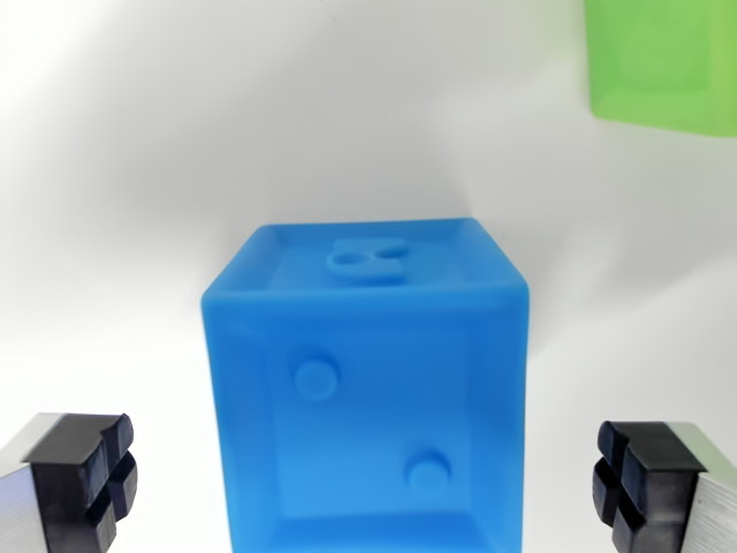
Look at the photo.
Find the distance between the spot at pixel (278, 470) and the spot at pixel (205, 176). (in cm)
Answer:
7.3cm
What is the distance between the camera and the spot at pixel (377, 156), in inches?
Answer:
5.5in
